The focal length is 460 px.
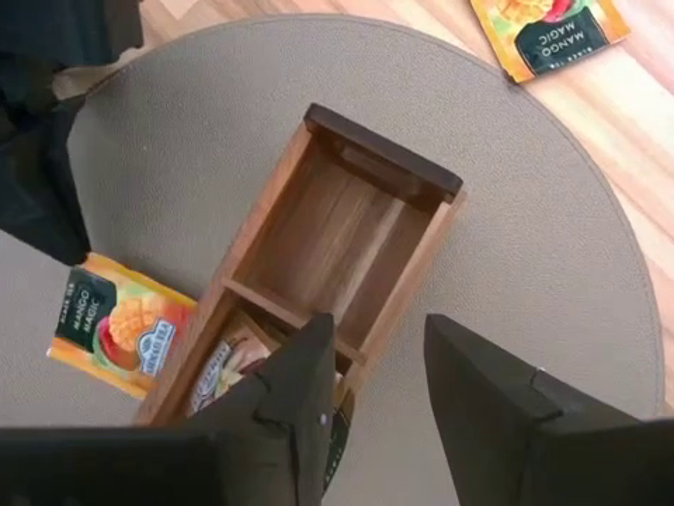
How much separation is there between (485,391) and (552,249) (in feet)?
0.603

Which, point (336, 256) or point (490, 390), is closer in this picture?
point (490, 390)

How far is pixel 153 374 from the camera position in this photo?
0.759ft

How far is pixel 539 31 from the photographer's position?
0.241m

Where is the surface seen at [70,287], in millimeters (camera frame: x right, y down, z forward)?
(-143, 19, 244)

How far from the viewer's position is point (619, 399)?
0.732 feet

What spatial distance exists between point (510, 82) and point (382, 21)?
78 mm

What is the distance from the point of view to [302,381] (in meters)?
0.070

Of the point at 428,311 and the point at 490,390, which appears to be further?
the point at 428,311

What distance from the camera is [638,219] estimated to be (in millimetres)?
231

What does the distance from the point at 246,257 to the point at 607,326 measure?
0.596ft

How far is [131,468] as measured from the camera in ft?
0.115

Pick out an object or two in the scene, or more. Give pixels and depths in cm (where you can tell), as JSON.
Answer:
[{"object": "wooden tray", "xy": [358, 226], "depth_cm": 23.7}, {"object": "pale sachet", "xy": [233, 368]}, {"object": "orange mango tea sachet", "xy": [121, 331], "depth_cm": 23.5}]

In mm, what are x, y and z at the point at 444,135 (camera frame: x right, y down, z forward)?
(58, -63, 244)

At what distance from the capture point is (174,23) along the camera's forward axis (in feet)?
0.867

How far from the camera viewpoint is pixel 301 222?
0.237 m

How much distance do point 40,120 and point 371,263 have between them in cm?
16.7
